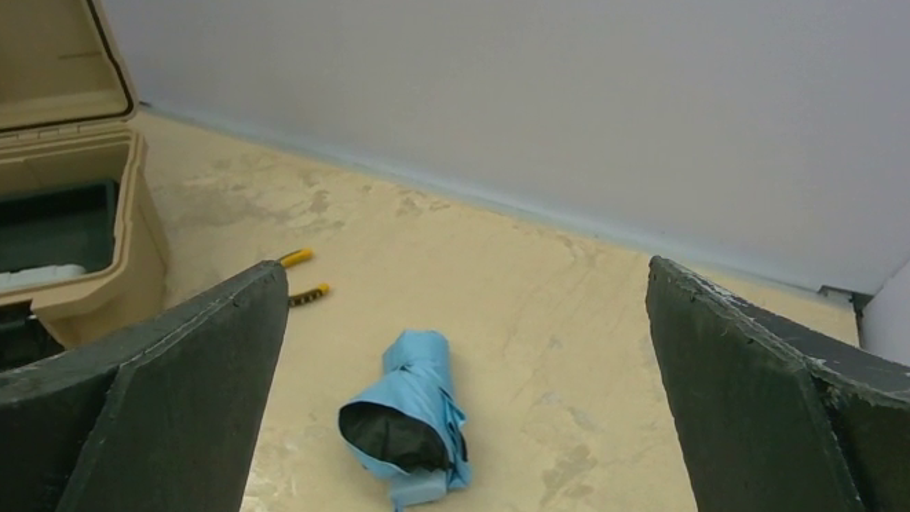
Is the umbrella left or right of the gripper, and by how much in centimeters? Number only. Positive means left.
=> +5.9
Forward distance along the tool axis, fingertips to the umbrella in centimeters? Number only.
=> 13.2
